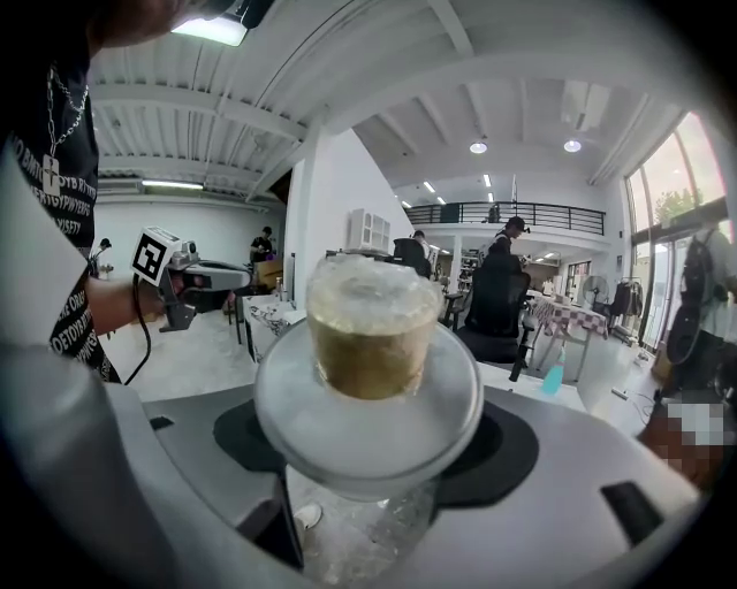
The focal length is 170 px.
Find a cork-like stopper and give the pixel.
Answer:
(369, 335)

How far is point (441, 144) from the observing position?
16.451 ft

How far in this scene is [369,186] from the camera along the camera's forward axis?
319.6cm

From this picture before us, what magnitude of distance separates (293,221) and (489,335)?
8.957 feet

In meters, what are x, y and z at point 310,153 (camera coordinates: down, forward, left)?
(-1.460, 1.466, 0.625)

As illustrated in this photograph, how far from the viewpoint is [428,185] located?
609.0 cm

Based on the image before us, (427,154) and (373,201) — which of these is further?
(427,154)

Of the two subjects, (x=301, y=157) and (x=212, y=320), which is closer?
(x=301, y=157)

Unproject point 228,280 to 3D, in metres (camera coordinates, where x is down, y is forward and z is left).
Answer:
(-0.022, 0.229, 0.224)

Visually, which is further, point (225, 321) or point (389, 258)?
point (225, 321)

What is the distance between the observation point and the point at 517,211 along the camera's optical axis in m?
4.469

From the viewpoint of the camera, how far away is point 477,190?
5358 millimetres

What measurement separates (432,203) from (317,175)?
6265mm

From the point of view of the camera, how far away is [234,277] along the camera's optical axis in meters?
0.235

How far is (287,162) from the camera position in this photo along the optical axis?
206.3 centimetres

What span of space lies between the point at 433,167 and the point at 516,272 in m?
6.354

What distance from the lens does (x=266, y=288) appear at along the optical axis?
243.7 centimetres

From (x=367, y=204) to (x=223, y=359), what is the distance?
3.534 meters
